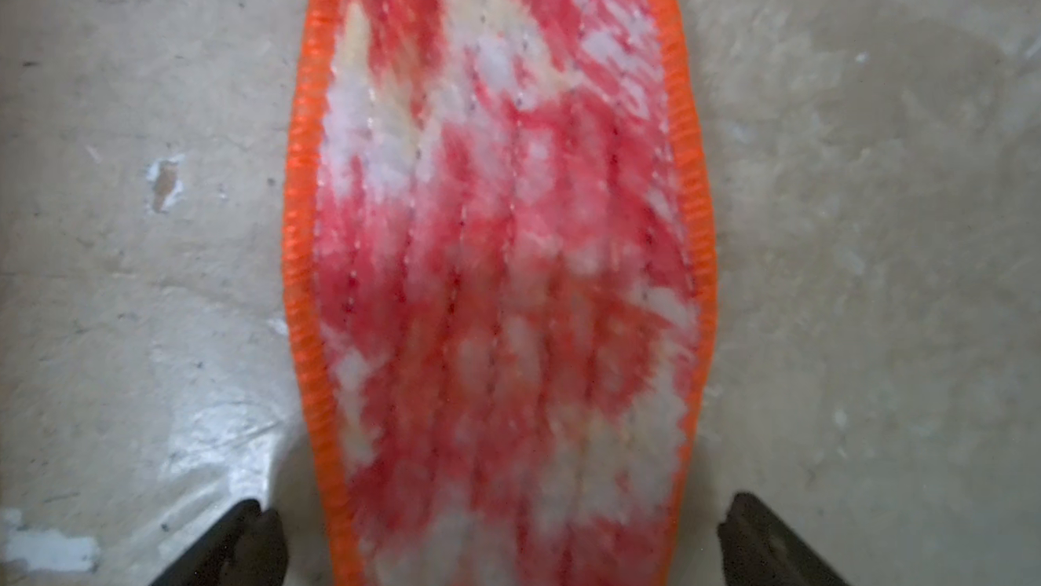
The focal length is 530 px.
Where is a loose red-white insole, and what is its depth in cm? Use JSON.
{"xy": [501, 214], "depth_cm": 9.1}
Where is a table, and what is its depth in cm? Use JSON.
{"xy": [924, 246], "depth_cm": 10.0}
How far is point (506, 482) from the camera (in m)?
0.093
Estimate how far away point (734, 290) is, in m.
0.100
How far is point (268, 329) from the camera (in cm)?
9.9
